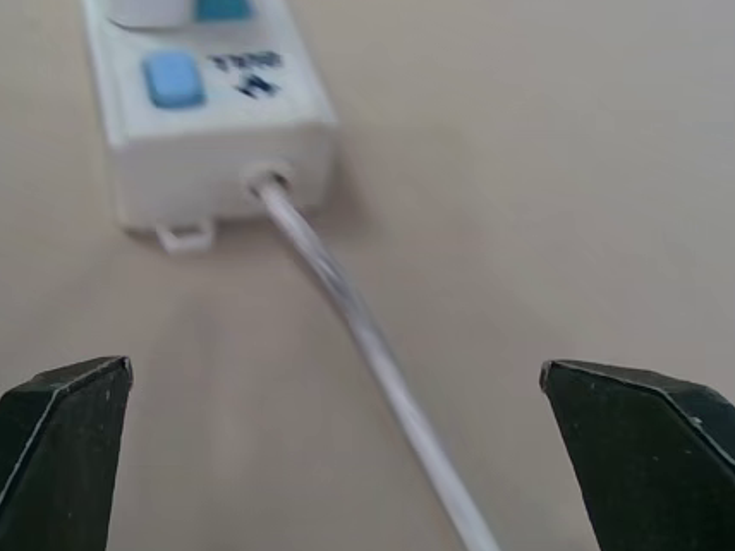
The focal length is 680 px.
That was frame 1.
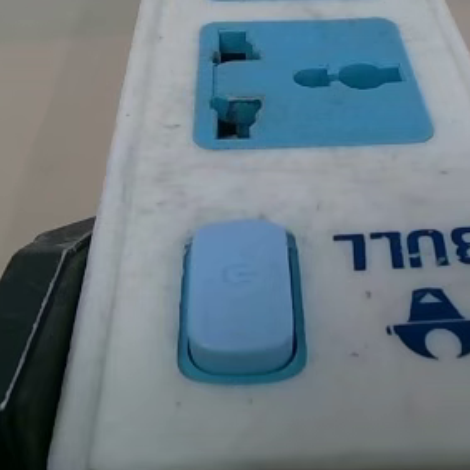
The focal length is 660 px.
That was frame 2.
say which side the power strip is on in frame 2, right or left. right
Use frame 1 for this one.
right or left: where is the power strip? left
